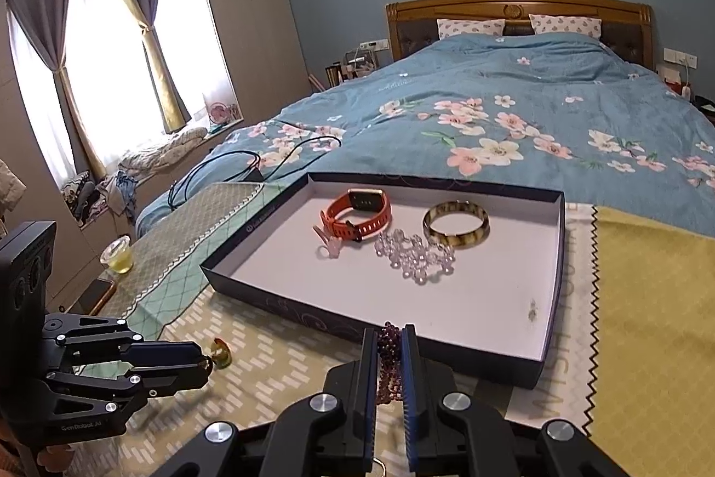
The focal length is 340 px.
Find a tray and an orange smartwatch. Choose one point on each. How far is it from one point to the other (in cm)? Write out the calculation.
Tray: at (486, 320), depth ≈ 22.5 cm
Orange smartwatch: at (358, 199), depth ≈ 35.4 cm
Gap in the image plane ≈ 14.5 cm
Depth gap = 35.4 − 22.5 = 12.9 cm
Straight-line distance = √(gap in the image plane² + depth gap²) = √(14.5² + 12.9²) = 19.4 cm
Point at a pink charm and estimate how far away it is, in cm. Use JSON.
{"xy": [333, 243], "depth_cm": 31.5}
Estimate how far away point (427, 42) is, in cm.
195.1
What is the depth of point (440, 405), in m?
0.077
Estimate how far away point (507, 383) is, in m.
0.182
